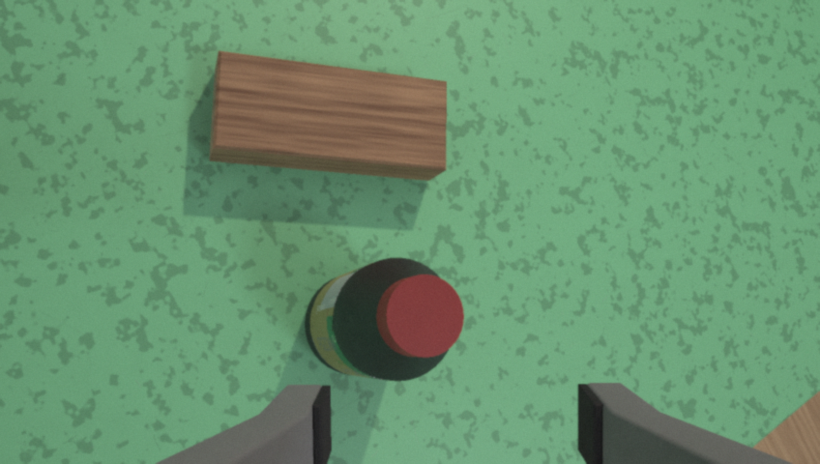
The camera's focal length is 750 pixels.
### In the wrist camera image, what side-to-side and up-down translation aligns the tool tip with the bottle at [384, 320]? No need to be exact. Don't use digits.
Left twenty-one millimetres, up four millimetres.

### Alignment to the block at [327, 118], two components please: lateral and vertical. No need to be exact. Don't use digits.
Left fifty-two millimetres, up eighty-five millimetres.

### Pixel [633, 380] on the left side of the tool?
No.

